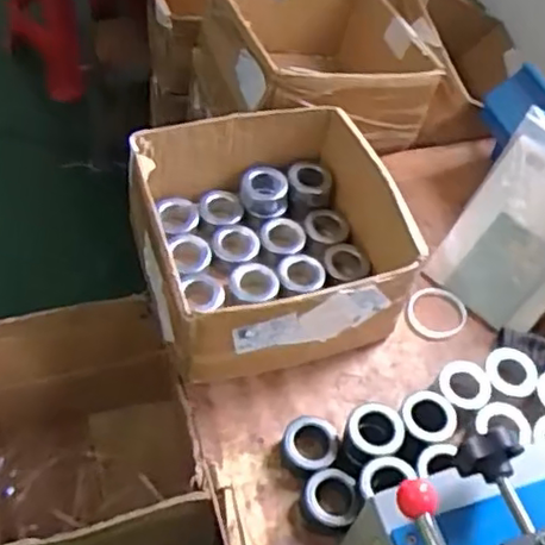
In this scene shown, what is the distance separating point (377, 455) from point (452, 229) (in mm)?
393

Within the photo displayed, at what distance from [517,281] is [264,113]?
0.43 meters

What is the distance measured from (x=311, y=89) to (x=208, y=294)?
0.34 metres

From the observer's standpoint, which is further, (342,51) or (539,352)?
(342,51)

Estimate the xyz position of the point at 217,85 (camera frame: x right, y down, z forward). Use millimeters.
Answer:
(-92, -312, 1217)

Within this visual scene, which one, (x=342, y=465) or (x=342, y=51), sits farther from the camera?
(x=342, y=51)

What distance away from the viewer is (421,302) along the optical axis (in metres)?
1.10

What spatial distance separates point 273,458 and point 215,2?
0.70 m

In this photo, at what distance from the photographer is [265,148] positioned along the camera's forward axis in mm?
1075

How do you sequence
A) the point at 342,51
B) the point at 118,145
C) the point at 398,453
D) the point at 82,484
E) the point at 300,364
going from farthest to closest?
1. the point at 118,145
2. the point at 342,51
3. the point at 82,484
4. the point at 300,364
5. the point at 398,453

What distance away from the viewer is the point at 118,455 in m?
1.19

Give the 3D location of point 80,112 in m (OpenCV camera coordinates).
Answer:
(-0.542, -0.451, 2.059)

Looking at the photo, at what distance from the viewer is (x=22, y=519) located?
109.7 centimetres

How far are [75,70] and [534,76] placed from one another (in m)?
1.37

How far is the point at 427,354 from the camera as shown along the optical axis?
1.05m

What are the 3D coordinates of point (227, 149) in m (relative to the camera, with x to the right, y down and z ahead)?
(-0.065, -0.179, 1.064)

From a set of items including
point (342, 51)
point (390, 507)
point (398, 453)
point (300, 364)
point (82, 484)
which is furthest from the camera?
point (342, 51)

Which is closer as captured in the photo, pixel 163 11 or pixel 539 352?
pixel 539 352

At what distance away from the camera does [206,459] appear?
2.986 feet

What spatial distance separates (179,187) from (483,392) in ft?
1.67

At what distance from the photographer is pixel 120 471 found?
3.844ft

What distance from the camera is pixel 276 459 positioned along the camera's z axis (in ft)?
3.02

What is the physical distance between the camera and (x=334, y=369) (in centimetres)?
101.2
